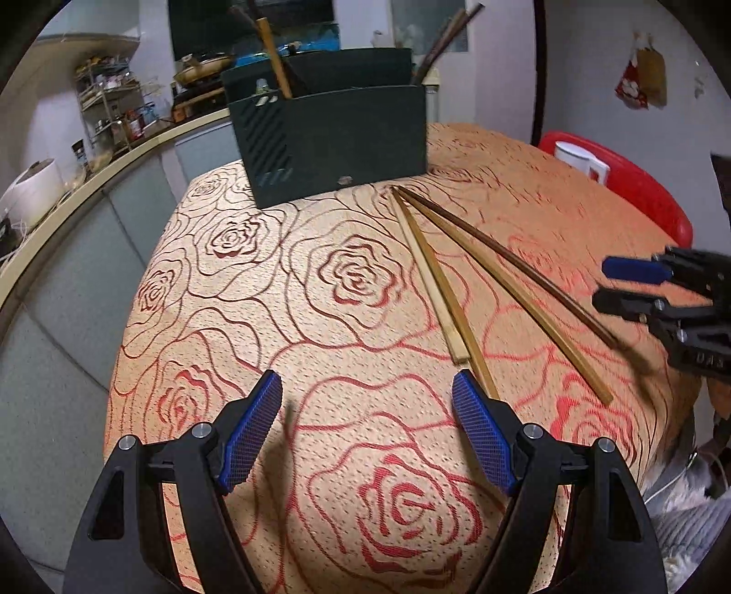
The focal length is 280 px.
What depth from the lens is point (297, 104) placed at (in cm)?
21.6

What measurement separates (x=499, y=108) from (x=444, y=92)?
255 millimetres

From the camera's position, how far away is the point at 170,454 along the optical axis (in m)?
0.063

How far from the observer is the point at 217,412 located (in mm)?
128

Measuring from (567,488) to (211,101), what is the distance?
147.1 cm

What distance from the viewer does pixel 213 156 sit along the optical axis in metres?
0.890

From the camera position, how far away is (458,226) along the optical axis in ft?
0.740

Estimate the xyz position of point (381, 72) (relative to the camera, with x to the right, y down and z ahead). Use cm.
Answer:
(1.9, -26.2, 24.1)

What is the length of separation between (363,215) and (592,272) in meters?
0.210

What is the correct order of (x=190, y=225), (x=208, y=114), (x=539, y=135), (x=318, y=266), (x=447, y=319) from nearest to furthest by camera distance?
(x=447, y=319)
(x=318, y=266)
(x=190, y=225)
(x=208, y=114)
(x=539, y=135)

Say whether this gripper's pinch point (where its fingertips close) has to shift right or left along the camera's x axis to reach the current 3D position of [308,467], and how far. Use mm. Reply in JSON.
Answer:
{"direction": "left", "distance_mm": 25}

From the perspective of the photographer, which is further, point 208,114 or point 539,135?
point 539,135

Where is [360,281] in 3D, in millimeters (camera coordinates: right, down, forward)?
(-3, -14, 186)

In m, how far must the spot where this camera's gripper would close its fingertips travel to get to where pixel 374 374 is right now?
0.010

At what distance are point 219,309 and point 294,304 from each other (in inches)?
2.28

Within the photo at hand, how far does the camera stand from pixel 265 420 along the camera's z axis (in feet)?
0.318

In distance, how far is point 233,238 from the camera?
0.247 meters

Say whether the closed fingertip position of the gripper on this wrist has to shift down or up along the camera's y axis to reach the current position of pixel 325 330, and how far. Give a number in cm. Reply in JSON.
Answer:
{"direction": "up", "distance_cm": 1.9}

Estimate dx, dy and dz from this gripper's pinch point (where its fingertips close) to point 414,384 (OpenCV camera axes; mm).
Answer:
(25, 5, 2)

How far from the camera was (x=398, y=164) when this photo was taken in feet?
0.966

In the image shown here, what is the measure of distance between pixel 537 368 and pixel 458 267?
90mm

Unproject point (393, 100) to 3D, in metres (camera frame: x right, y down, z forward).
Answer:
(0.029, -0.210, 0.235)

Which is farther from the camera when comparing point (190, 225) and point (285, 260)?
point (190, 225)

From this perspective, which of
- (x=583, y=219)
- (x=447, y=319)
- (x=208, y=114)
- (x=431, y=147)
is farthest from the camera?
(x=208, y=114)

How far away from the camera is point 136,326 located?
177 millimetres

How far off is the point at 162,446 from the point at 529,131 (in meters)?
1.338

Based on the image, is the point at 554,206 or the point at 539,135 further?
the point at 539,135
